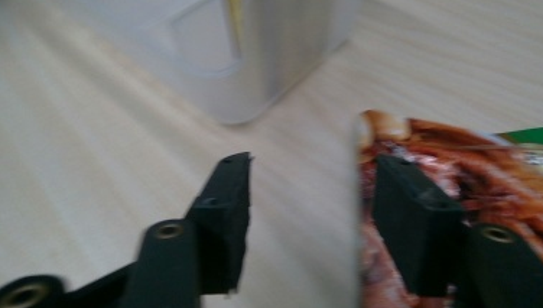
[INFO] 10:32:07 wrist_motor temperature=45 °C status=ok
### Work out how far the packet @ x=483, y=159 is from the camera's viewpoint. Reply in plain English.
It's about 6.1 inches away.

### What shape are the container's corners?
Rounded

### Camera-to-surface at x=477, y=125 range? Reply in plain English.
7.2 inches or so.

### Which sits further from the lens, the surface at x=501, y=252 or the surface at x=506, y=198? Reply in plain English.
I'd go with the surface at x=506, y=198.

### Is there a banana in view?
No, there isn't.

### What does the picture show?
A black gripper above a pale wood-grain surface, with a colourful printed packet on the right and part of a translucent container at the top.

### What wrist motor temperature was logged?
The logged wrist motor temperature was 45 °C.

